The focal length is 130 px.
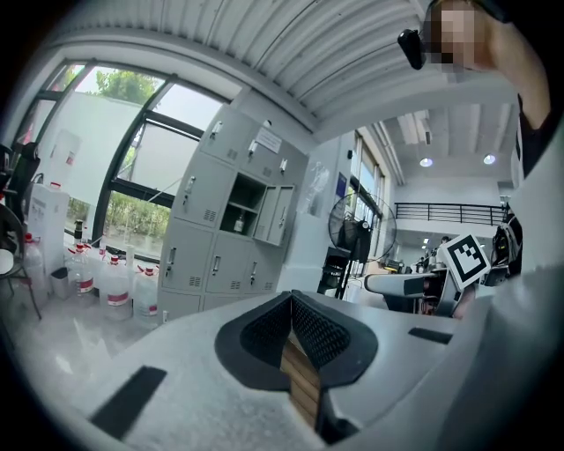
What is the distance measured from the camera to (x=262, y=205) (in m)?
0.993

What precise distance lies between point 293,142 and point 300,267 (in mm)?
1585

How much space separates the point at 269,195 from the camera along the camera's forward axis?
98.1 centimetres

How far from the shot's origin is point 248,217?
1062 mm

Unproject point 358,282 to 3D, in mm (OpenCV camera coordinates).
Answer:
(1827, 1422, 2943)

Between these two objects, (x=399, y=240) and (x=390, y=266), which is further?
(x=399, y=240)

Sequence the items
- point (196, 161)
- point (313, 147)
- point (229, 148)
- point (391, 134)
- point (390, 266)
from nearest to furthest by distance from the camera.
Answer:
point (196, 161), point (229, 148), point (313, 147), point (391, 134), point (390, 266)

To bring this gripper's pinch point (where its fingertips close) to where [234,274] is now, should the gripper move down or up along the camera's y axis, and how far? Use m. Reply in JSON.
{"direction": "down", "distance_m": 0.300}

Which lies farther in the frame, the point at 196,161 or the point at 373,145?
the point at 373,145

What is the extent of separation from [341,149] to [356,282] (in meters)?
3.051

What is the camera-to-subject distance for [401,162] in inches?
160.69

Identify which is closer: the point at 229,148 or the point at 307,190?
the point at 229,148

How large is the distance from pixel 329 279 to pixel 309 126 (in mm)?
2304

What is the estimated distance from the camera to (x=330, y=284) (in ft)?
5.908

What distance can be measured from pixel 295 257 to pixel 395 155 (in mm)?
5582

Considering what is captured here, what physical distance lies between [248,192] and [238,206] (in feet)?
1.109

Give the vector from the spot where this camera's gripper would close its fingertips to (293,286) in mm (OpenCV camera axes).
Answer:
(63, 500, 1028)

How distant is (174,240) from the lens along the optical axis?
0.666 metres

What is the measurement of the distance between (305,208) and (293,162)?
1.722ft

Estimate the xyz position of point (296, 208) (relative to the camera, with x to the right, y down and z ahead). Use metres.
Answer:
(0.104, -0.158, 1.199)

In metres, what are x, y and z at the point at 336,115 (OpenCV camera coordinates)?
(0.726, -1.567, 1.508)

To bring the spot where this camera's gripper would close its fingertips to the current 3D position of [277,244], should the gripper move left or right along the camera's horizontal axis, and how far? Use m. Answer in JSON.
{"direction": "left", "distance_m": 0.058}

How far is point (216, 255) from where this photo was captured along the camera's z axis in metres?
0.819

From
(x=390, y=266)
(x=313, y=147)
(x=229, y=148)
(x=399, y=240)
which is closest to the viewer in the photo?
(x=229, y=148)

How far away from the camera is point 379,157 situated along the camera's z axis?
4.015 m

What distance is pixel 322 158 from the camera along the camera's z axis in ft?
6.516

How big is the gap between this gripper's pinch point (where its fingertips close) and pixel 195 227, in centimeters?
84.2
